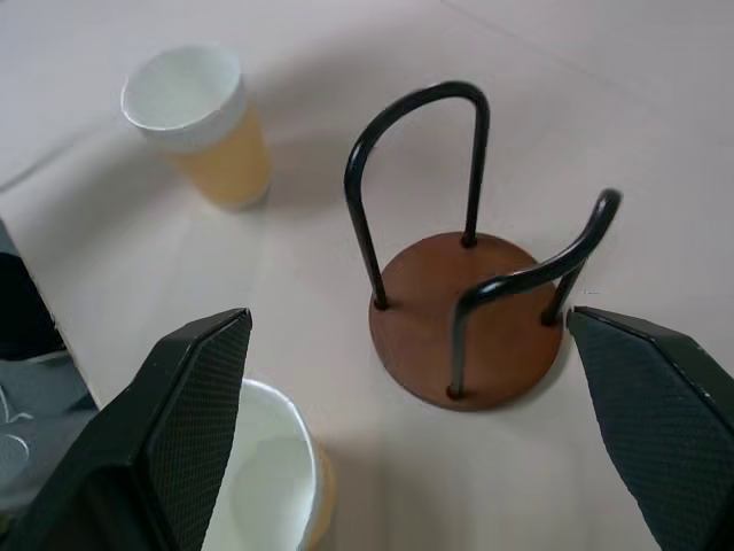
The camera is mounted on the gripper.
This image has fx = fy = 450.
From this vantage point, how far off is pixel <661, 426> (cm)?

Depth: 7.1 centimeters.

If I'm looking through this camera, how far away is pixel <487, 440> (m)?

Approximately 0.231 meters.

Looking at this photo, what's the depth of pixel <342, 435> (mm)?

Roughly 241 millimeters.

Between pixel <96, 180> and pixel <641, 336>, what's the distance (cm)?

39.2 centimeters

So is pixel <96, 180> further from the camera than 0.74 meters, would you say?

nope

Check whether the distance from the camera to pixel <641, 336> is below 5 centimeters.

nope

